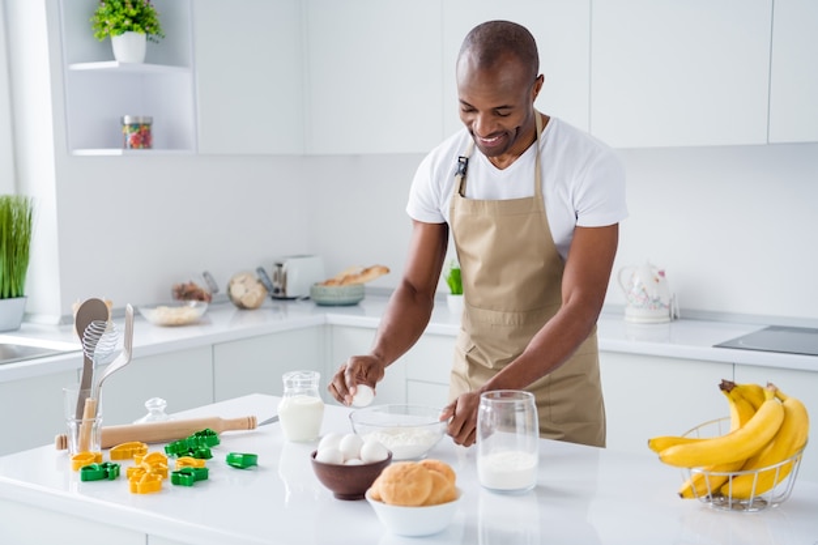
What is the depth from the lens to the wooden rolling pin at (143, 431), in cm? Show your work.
Edges: (54, 442), (257, 422)
Real size across the line of sight ~ 39.4 cm
Apparent size = sqrt((257 - 54)**2 + (442 - 422)**2) = 204 px
Focal length ~ 1060 px
Distance from the camera = focal length * real size / apparent size = 1060 * 39.4 / 204 = 204.7 cm
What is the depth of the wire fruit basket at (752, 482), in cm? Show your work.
Edges: (683, 471), (799, 471)
Real size across the line of sight ~ 17.8 cm
Apparent size = 799 - 683 = 116 px
Distance from the camera = focal length * real size / apparent size = 1060 * 17.8 / 116 = 162.7 cm
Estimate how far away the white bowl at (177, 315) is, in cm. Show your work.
Edges: (138, 312), (208, 305)
Real size across the line of sight ~ 24.2 cm
Apparent size = sqrt((208 - 138)**2 + (312 - 305)**2) = 70 px
Distance from the camera = focal length * real size / apparent size = 1060 * 24.2 / 70 = 366.5 cm
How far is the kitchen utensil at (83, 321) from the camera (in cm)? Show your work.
Edges: (103, 301), (75, 417)
Real size across the line of sight ~ 23.1 cm
Apparent size = sqrt((103 - 75)**2 + (417 - 301)**2) = 119 px
Distance from the camera = focal length * real size / apparent size = 1060 * 23.1 / 119 = 205.8 cm
